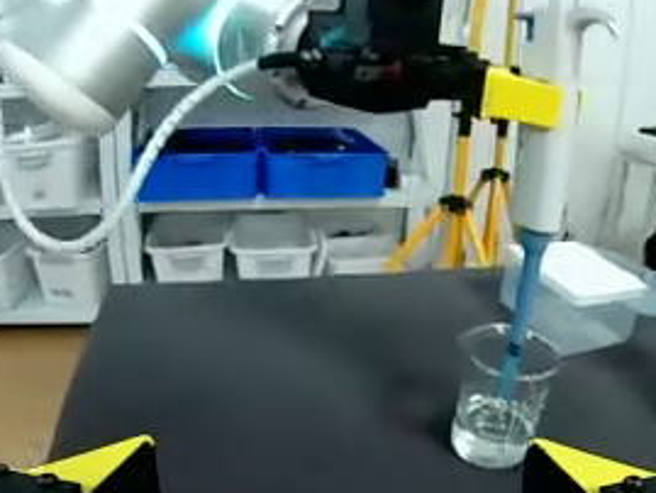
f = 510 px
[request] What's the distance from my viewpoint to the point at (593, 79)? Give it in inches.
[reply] 92 in
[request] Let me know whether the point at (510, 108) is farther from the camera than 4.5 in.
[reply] Yes
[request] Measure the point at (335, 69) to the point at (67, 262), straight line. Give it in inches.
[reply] 66 in
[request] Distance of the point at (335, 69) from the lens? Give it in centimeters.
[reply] 30 cm
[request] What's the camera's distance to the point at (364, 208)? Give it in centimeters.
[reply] 225 cm
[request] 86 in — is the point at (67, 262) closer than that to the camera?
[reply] Yes
